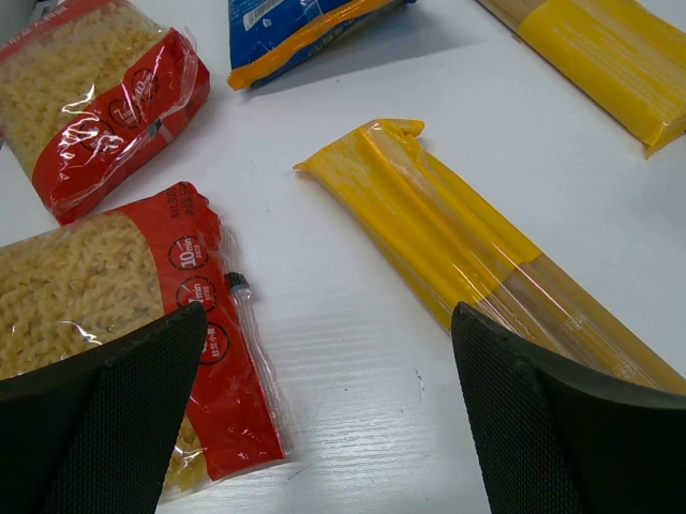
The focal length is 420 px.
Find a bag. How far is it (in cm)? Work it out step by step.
Pixel: (101, 85)
Endpoints: (15, 154), (164, 29)
Apparent size = sqrt((164 - 15)^2 + (154 - 29)^2) = 194 px
True size: about 14.0 cm
Distance = focal length * true size / apparent size = 420 * 14.0 / 194 = 30.3 cm
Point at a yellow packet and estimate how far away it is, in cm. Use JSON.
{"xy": [448, 243], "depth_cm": 22.6}
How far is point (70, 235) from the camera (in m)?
0.243
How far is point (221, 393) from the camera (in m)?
0.204
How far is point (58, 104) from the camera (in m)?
0.286
